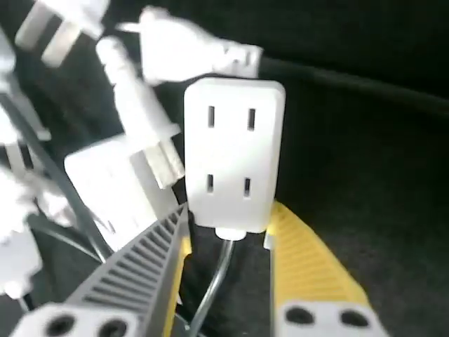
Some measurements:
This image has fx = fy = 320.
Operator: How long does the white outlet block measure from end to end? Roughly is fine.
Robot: 0.06 m
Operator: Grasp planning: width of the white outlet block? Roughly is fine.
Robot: 0.03 m
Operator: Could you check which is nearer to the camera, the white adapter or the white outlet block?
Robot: the white outlet block
